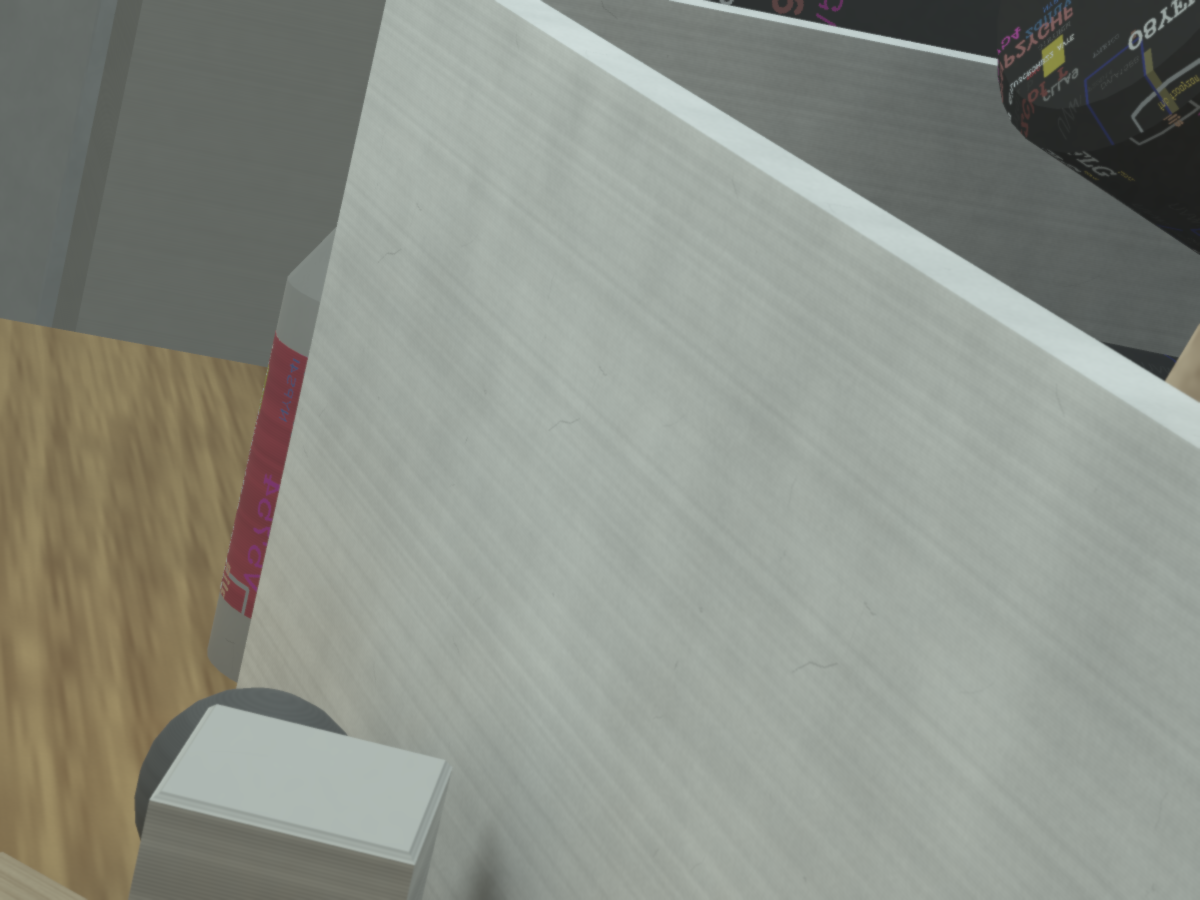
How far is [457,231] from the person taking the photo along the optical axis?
0.692 meters

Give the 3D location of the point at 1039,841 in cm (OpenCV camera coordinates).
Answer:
(5.2, 4.6, 44.0)

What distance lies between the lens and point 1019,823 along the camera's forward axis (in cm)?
44.5

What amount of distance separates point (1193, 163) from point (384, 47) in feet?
0.567

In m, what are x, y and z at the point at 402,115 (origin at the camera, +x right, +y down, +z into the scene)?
(-0.039, -0.066, 0.738)

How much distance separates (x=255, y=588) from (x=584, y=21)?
0.490 ft

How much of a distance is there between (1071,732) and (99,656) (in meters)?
0.415

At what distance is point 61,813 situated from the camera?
0.716m

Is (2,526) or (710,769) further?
(2,526)

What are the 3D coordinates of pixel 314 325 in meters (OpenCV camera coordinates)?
(-0.062, -0.027, 0.804)

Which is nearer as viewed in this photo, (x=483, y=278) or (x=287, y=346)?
(x=483, y=278)

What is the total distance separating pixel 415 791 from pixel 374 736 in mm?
95

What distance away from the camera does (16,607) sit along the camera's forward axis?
838 millimetres

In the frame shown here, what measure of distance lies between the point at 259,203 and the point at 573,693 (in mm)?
1984

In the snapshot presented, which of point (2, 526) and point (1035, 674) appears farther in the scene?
point (2, 526)

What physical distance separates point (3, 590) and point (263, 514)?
73 mm

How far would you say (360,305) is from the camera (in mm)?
746

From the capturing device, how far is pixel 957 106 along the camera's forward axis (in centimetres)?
79.0

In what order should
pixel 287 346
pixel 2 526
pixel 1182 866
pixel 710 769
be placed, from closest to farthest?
pixel 1182 866 → pixel 710 769 → pixel 287 346 → pixel 2 526

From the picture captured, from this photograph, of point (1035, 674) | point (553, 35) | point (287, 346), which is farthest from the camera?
point (287, 346)

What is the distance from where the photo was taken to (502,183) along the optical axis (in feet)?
2.200

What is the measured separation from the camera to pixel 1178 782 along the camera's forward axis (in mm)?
411

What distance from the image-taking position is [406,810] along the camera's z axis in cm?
59.0
